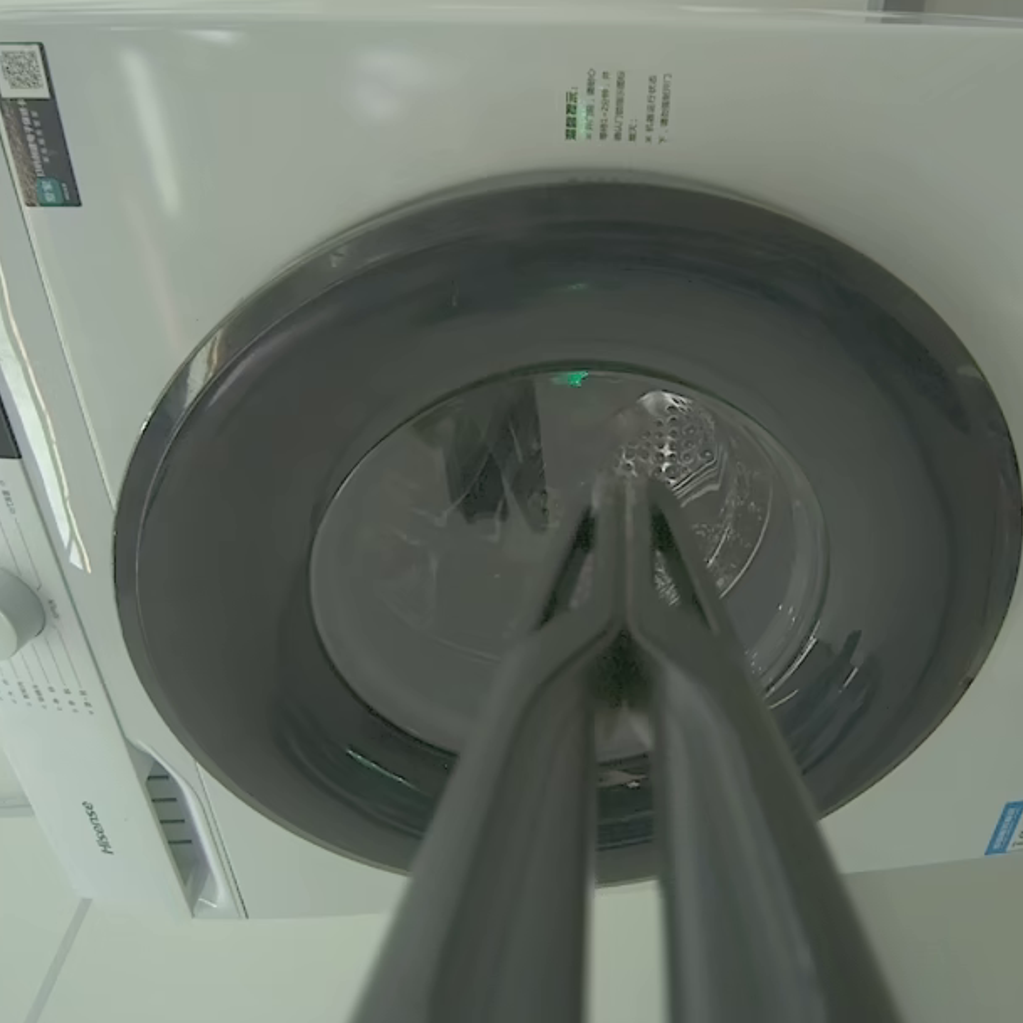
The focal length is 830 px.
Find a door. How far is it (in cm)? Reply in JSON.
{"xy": [225, 496], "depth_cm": 38.0}
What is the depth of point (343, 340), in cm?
35.0
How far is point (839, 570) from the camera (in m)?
0.460
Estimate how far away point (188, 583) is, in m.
0.399
